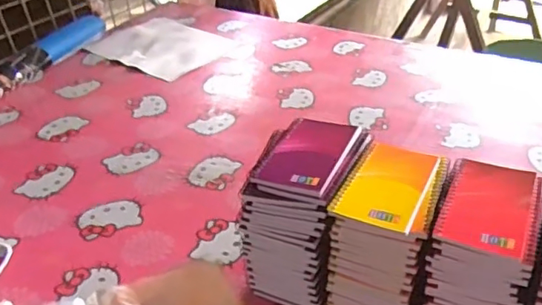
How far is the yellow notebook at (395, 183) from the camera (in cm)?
56.4
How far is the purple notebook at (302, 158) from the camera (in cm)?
60.8
